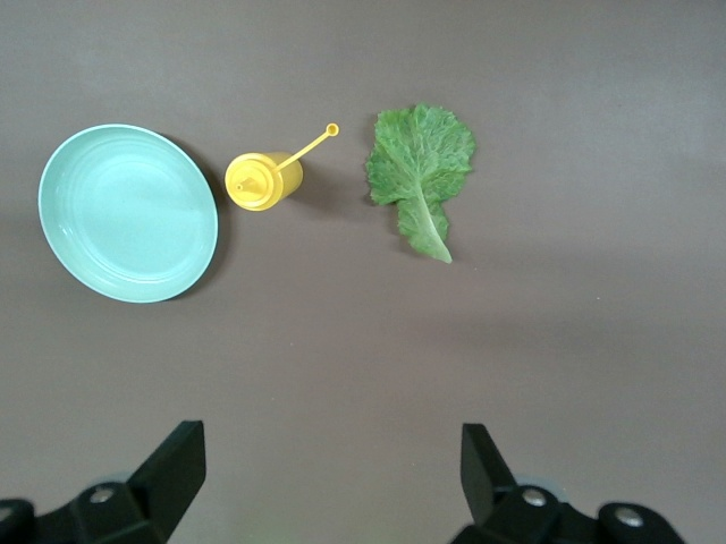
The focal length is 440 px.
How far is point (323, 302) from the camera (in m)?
0.53
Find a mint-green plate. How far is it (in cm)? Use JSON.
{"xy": [127, 213], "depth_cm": 49.8}
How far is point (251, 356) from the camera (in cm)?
55.0
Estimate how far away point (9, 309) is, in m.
0.54
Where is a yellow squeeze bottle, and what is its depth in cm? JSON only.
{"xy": [262, 179], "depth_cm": 34.7}
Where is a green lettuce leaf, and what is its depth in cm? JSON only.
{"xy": [420, 170], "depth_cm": 46.9}
